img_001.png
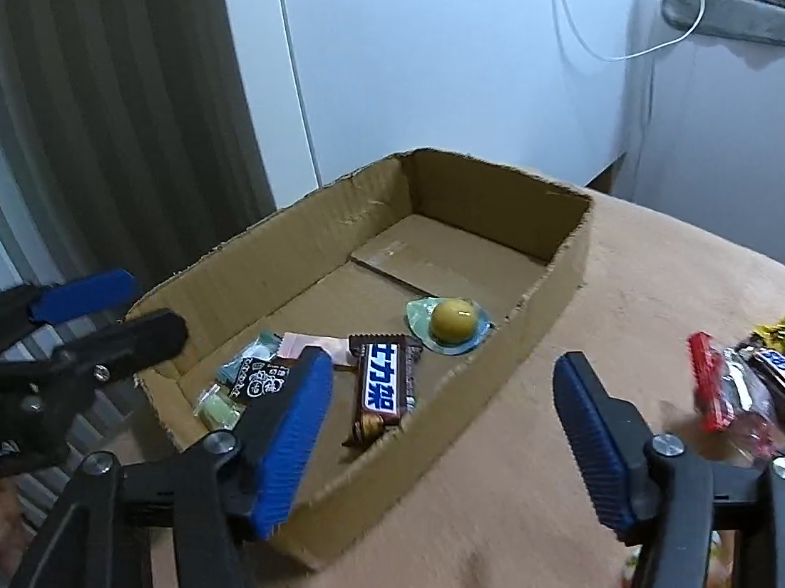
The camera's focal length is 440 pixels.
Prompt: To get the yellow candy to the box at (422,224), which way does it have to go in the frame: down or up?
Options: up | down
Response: up

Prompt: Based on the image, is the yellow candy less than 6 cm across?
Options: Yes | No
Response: Yes

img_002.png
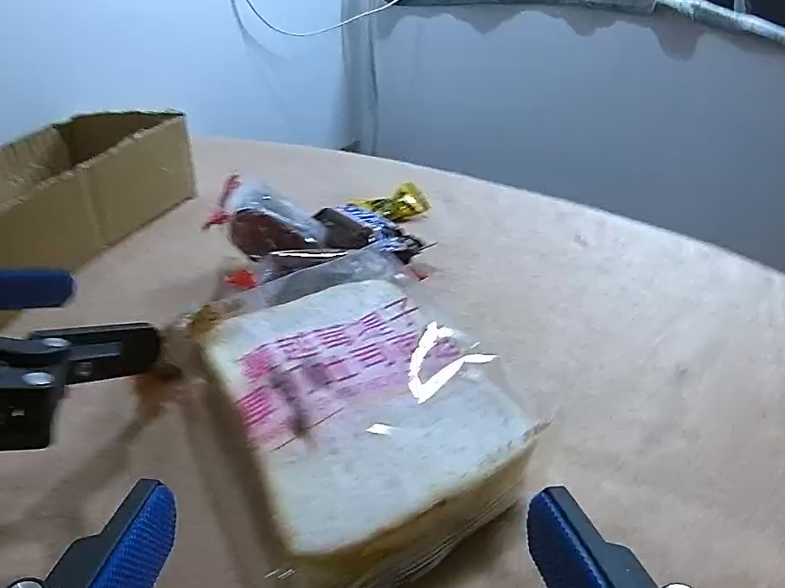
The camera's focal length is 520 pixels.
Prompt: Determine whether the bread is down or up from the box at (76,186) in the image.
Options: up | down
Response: down

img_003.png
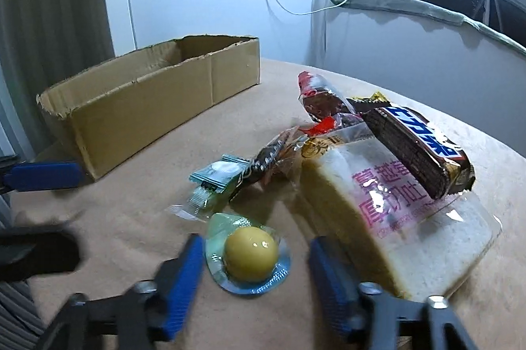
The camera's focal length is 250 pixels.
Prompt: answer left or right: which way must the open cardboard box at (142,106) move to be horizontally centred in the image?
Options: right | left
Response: right

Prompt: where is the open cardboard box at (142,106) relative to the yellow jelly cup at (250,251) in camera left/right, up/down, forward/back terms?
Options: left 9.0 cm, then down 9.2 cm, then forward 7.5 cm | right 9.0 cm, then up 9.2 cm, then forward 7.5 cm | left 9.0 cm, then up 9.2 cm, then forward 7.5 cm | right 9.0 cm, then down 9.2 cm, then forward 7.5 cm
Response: left 9.0 cm, then up 9.2 cm, then forward 7.5 cm

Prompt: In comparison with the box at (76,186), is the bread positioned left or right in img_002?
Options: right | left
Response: right

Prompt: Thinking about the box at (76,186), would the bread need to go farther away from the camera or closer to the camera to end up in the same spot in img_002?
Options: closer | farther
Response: farther

